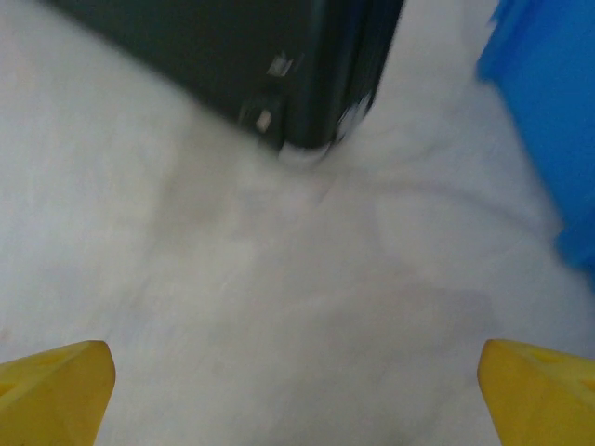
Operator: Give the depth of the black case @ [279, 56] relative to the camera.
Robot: 5 inches.
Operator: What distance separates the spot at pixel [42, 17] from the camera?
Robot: 10 inches.
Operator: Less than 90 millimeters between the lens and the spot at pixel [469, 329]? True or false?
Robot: False.
